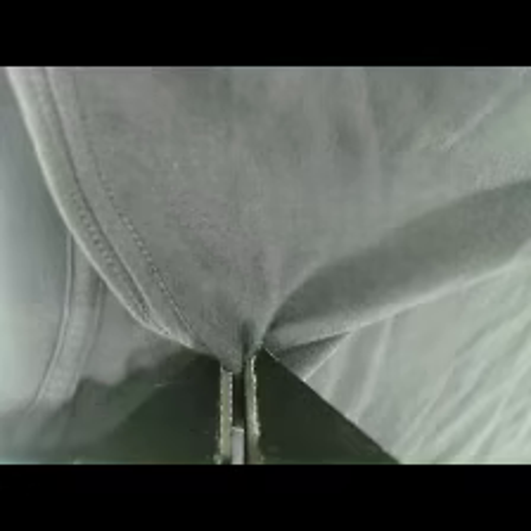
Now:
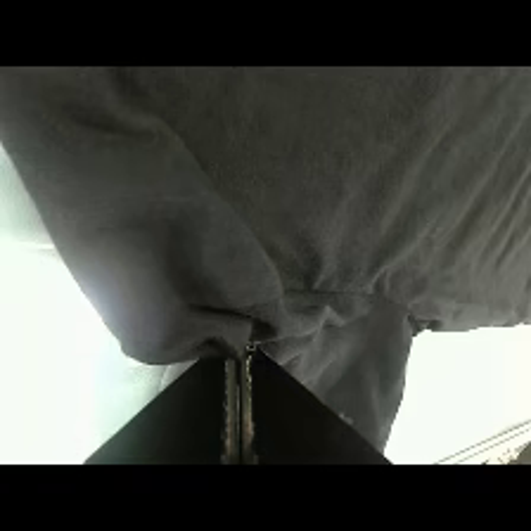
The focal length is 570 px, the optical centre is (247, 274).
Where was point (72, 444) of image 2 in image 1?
out of view
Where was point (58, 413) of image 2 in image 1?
out of view
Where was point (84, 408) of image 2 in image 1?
out of view
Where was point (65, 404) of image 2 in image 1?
out of view
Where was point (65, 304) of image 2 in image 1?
out of view
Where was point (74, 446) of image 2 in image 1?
out of view
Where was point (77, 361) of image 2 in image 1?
out of view
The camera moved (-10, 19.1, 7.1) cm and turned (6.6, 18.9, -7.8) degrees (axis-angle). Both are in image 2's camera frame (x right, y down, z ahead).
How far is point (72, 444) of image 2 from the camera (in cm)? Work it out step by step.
In image 1: out of view, so can't triangulate
Depth ≈ 20.5 cm
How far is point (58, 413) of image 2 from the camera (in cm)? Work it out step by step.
In image 1: out of view, so can't triangulate
Depth ≈ 19.4 cm
